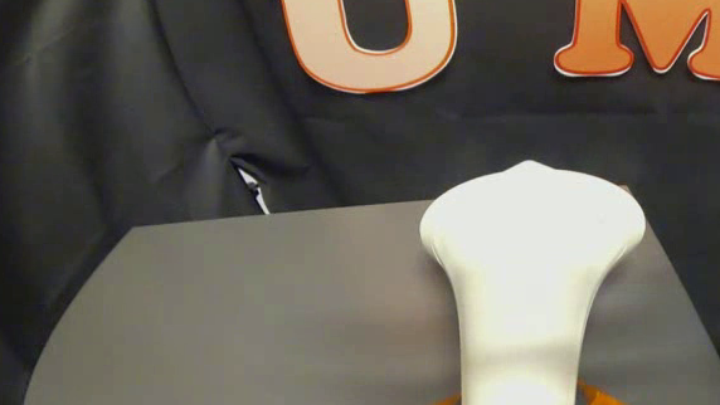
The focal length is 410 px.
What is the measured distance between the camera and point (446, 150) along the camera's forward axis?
730 millimetres

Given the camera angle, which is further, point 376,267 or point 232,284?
point 232,284

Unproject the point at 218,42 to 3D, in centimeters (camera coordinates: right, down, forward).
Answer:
(-32.8, -37.1, 76.9)

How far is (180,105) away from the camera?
0.818 meters

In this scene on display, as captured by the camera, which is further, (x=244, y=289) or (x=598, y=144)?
(x=598, y=144)

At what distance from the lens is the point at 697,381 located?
5.14 inches

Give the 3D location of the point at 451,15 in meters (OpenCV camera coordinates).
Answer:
(0.114, -0.332, 0.569)

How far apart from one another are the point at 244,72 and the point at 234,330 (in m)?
0.698

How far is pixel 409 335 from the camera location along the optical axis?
219 mm

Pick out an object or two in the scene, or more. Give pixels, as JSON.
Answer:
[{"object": "black cloth booth wall", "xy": [78, 126]}, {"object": "white garment steamer", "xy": [525, 289]}]

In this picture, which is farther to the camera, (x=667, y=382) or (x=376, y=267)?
(x=376, y=267)

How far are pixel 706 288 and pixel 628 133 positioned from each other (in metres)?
0.442

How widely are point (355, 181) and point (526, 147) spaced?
14.91 inches

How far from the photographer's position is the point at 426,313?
0.748ft

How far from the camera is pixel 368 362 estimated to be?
21.3cm

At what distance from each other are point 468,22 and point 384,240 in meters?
0.458

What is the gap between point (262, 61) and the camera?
795 mm

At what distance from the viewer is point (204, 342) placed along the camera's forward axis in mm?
260
